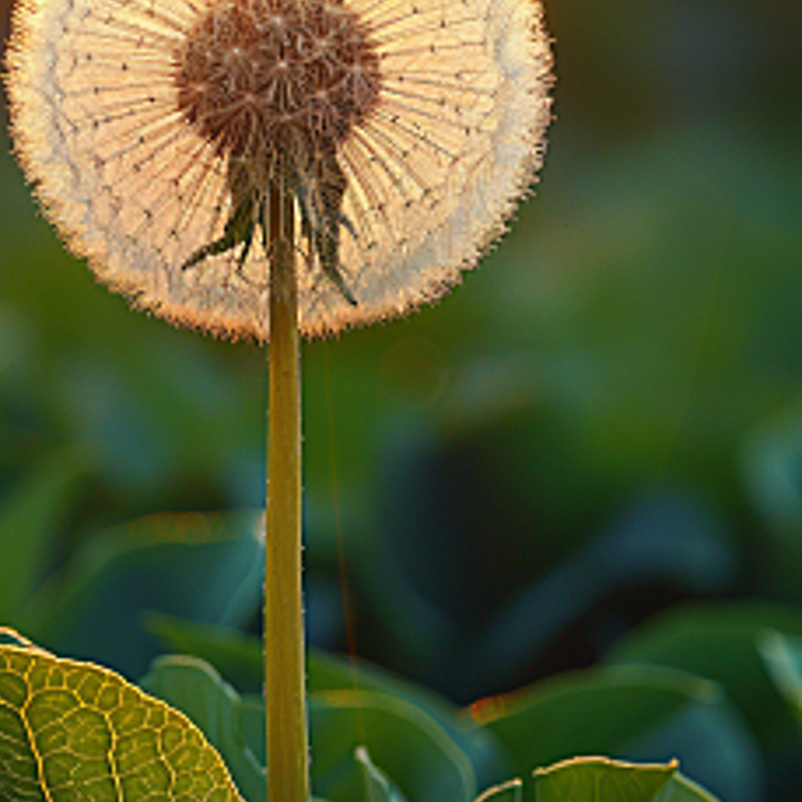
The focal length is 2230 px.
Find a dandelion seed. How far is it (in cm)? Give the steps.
Location: (281, 68)
Opposite edges: (8, 82), (548, 54)
Size in pixels = sqrt((548 - 8)^2 + (82 - 54)^2) = 541 px
Actual size ≈ 4.5 cm
Depth = focal length * actual size / size in pixels = 2230 * 4.5 / 541 = 18.5 cm
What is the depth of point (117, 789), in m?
0.17
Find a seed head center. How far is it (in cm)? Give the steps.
Location: (278, 75)
Opposite edges: (176, 85), (376, 64)
Size in pixels = sqrt((376 - 176)^2 + (85 - 64)^2) = 201 px
Actual size ≈ 1.6 cm
Depth = focal length * actual size / size in pixels = 2230 * 1.6 / 201 = 17.8 cm
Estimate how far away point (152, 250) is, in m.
0.19
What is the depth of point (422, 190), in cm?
18.8
